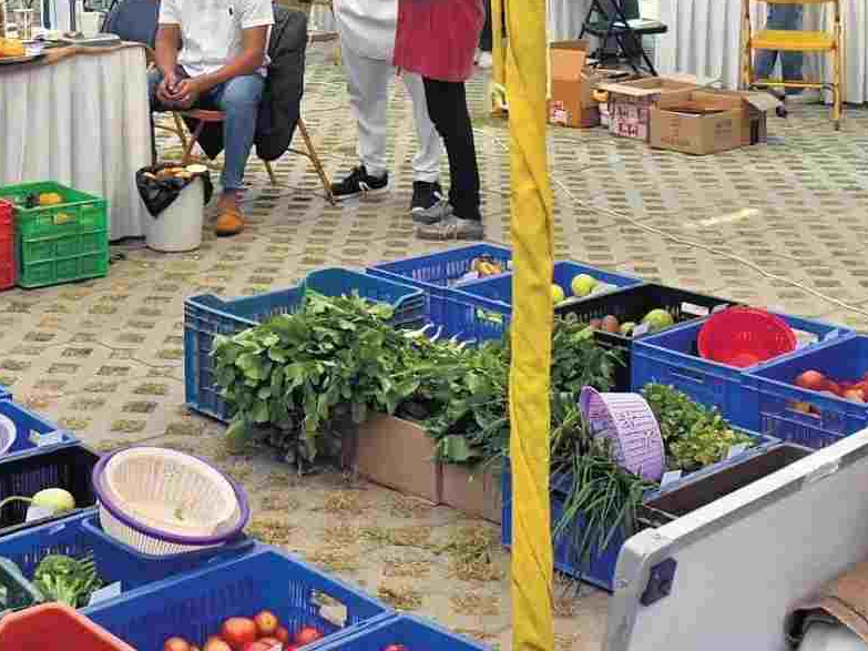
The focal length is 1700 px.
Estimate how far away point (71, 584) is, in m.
3.46
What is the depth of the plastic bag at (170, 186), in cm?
692.2
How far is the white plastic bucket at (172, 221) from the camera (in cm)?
699.6
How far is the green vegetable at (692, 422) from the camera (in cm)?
400.0
